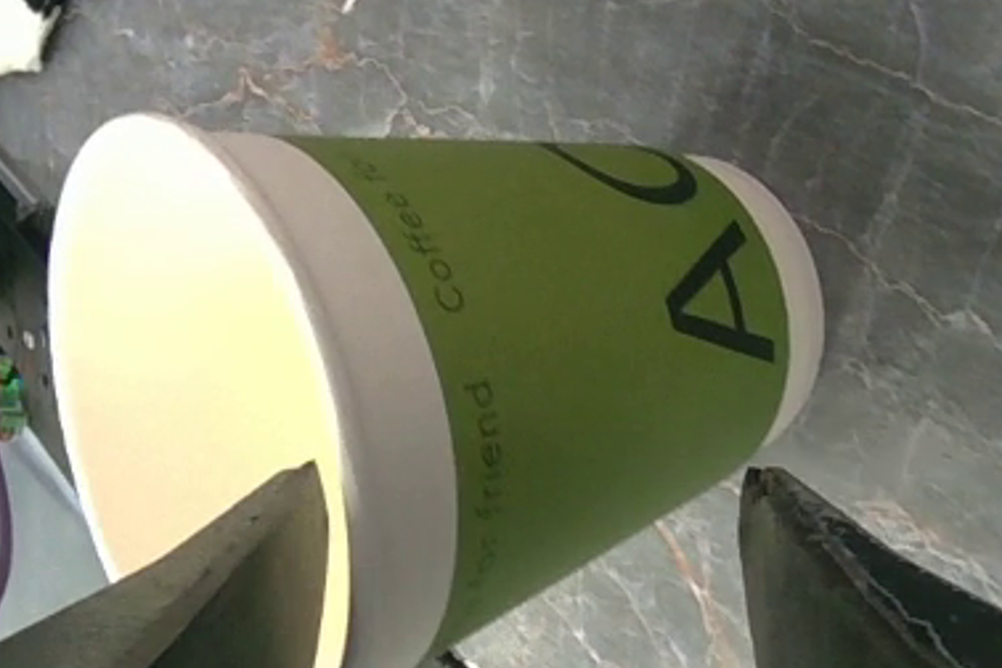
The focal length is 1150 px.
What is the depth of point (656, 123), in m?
0.23
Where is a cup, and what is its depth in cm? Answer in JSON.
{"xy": [497, 324], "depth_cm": 14.3}
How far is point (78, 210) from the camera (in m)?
0.16
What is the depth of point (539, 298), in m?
0.15
